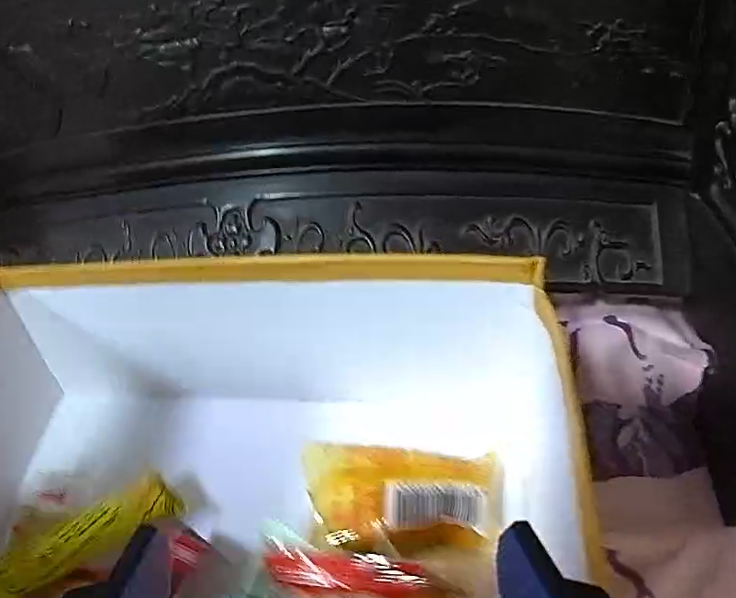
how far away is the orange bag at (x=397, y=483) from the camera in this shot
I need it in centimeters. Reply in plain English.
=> Looks like 26.4 cm.
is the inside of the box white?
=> yes, it's white
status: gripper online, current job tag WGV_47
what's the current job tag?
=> WGV_47
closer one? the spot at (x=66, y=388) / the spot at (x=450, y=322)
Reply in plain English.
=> The spot at (x=450, y=322), it seems.
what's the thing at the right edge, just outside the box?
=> pink fabric with dark purple patterns
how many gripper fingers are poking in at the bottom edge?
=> There are two gripper fingers.
